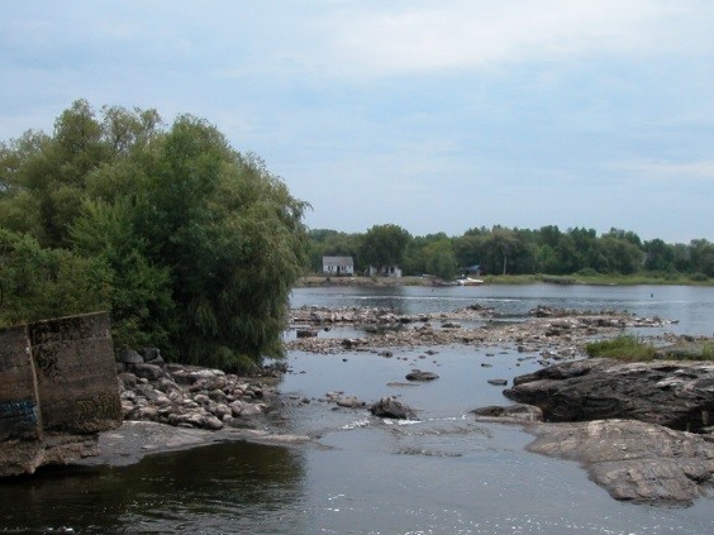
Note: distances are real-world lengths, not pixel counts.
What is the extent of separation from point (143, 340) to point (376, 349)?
738 inches

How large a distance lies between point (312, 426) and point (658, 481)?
1089 centimetres

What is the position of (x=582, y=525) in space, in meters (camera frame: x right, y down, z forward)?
(4.38, 5.00, 16.37)

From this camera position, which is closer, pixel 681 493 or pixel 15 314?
pixel 681 493

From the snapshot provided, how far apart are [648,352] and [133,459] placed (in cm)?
2138

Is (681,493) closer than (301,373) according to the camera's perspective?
Yes

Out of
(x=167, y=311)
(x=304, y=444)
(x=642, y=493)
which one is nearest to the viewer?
(x=642, y=493)

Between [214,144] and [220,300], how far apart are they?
33.1ft

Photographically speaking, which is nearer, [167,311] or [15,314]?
[15,314]

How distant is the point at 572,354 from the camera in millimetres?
45906

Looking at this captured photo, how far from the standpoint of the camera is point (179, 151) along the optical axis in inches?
1509

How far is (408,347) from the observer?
171 ft

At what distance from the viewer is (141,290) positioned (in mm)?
34746

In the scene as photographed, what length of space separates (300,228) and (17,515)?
35050mm

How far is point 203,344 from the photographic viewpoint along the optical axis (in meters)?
36.8

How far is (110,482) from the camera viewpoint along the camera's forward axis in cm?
1913

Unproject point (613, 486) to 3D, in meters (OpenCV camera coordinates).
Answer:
(5.71, 4.88, 18.90)

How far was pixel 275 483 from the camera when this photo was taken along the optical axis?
755 inches

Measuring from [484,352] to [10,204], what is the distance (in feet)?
87.0

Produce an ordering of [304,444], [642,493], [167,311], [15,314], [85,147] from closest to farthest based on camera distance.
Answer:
1. [642,493]
2. [304,444]
3. [15,314]
4. [167,311]
5. [85,147]

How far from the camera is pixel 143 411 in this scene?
25.8m

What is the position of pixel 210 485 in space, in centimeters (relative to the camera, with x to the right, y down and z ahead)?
(-328, 488, 1894)

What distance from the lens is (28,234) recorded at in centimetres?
3270
